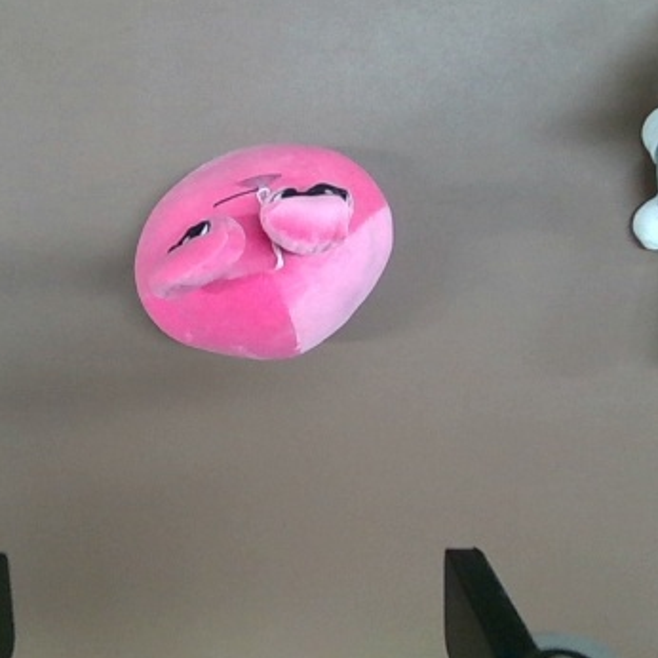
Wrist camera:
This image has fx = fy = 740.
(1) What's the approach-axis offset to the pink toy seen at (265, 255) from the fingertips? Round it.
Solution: 0.29 m more.
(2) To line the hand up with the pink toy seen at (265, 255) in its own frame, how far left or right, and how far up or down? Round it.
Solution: Move 0.01 m to the right and 0.05 m up.
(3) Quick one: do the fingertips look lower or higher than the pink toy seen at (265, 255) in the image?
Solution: In the image, the fingertips appear lower than the pink toy seen at (265, 255).
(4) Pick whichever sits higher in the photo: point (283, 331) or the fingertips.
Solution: In the photo, point (283, 331) appears higher than the fingertips.
